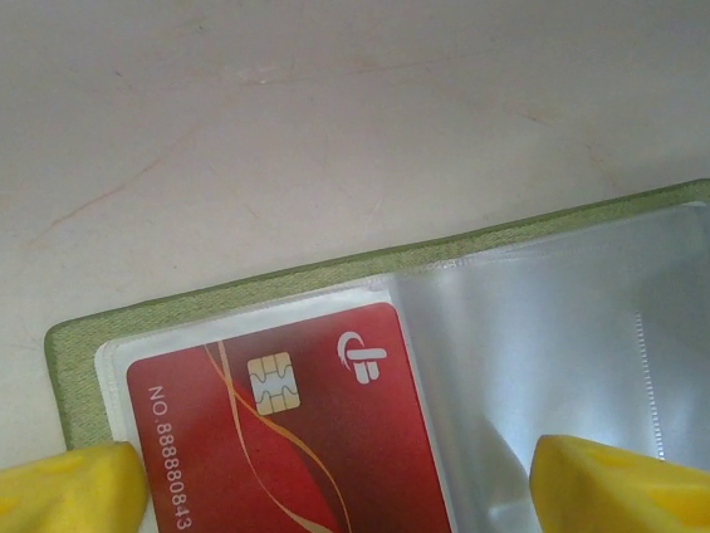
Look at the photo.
For alignment with the olive-green card holder at (238, 291), the direction of travel is left.
In the gripper's frame, the olive-green card holder at (238, 291) sits relative to its pointing line, up or down, at 2.5 centimeters up.
The along-axis distance from the fingertips to the olive-green card holder at (238, 291) works out to 2.3 centimeters.
